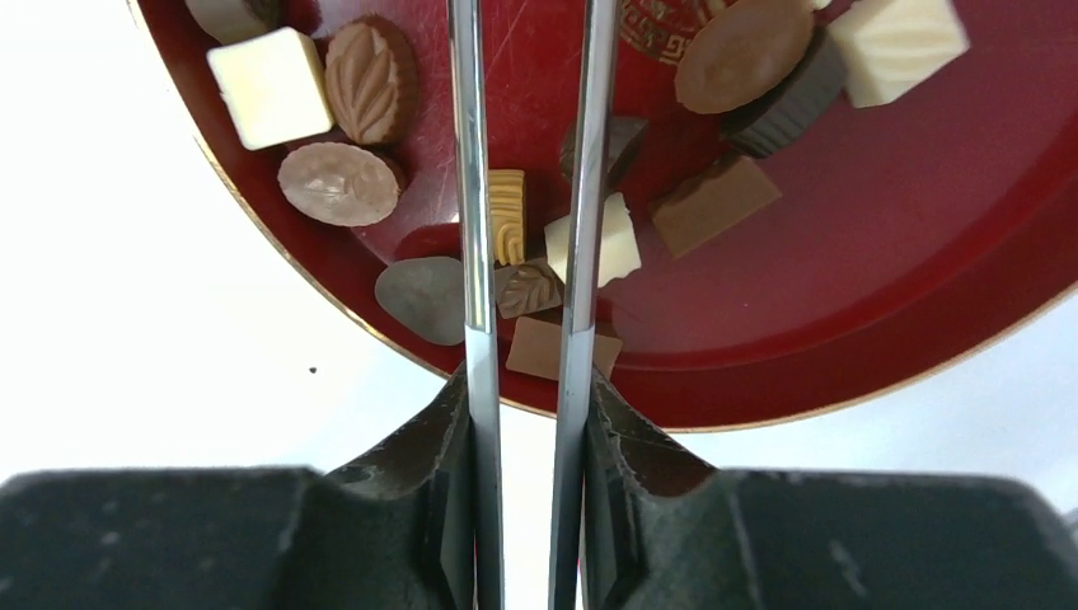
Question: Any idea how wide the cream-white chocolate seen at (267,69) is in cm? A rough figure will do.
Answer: 3 cm

